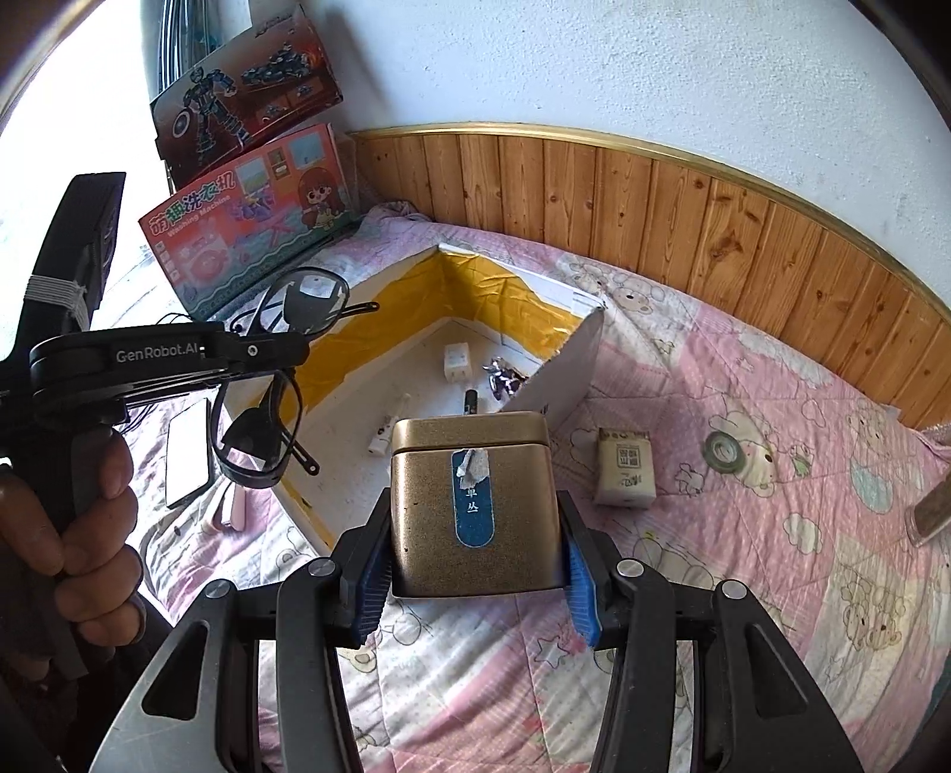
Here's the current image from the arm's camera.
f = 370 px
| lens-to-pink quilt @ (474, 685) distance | 219 millimeters. |
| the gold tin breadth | 43 millimeters. |
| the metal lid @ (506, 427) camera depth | 101 millimeters. |
